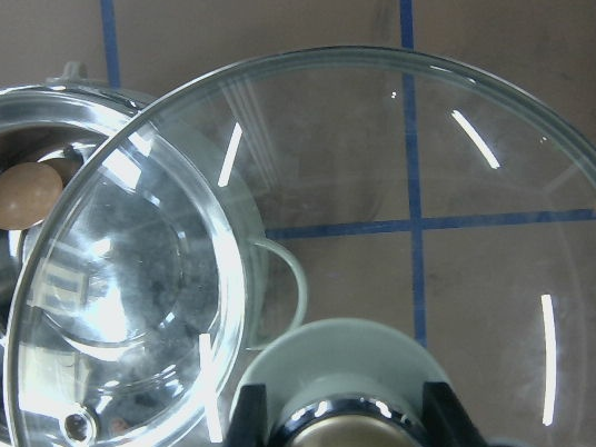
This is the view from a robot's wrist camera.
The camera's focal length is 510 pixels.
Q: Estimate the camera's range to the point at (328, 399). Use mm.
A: 132 mm
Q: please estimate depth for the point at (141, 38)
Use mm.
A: 419 mm
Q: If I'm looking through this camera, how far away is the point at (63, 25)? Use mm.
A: 418 mm
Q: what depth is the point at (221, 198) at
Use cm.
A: 26.9 cm
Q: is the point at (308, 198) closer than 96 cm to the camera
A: Yep
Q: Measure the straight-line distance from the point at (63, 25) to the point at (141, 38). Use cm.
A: 6.4 cm
